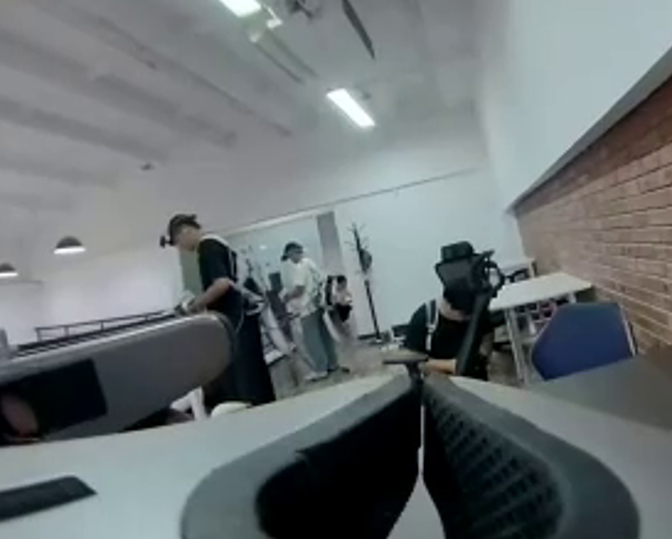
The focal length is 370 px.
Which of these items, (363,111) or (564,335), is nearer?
(564,335)

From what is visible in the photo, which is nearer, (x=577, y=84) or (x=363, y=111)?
(x=577, y=84)

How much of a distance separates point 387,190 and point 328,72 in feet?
7.074

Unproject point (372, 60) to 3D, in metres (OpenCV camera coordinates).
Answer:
(0.257, -1.754, 2.839)

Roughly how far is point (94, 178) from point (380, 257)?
476.8 centimetres

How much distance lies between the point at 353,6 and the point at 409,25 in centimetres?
62.9

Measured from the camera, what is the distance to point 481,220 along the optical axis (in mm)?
4512

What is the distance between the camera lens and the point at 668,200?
0.792 metres

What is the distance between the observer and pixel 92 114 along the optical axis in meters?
4.046

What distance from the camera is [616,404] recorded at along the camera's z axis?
0.606 meters

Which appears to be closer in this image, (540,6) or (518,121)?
(540,6)

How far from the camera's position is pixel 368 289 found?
5.034 m

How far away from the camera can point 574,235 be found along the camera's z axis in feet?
6.329

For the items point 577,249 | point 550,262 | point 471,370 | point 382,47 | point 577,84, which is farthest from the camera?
point 382,47

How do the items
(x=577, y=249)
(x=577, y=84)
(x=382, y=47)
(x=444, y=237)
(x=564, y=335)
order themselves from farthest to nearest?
(x=444, y=237) > (x=382, y=47) > (x=577, y=249) > (x=564, y=335) > (x=577, y=84)

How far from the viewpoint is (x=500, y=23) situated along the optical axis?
1.727 metres

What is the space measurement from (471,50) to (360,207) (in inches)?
97.92

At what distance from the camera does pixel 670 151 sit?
0.706 meters

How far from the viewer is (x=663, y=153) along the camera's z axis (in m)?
0.745

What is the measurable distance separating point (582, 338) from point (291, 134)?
4864mm

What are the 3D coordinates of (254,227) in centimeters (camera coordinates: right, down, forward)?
(-116.7, -57.5, 542.0)

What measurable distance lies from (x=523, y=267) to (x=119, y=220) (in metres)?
5.807

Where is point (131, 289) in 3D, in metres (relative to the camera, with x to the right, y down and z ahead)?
(-3.008, 0.355, 5.487)
